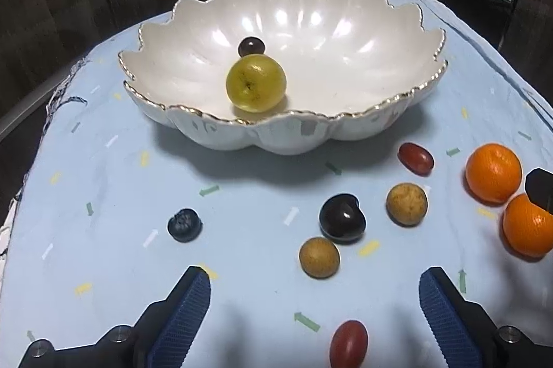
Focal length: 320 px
1. For a person standing opposite the camera and facing it, which side of the yellow-green fruit at (256, 81) is the dark fruit at (342, 221) on from their point of view, left or right? Answer in JSON.
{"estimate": "left"}
2. In Hebrew reading order, which of the dark fruit at (342, 221) or the yellow-green fruit at (256, 81) would be read last? Answer in JSON.
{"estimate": "the yellow-green fruit"}
3. If objects in the photo were listed from top to bottom, which of the yellow-green fruit at (256, 81) or the dark fruit at (342, 221) would come earlier? Answer in JSON.
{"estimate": "the yellow-green fruit"}
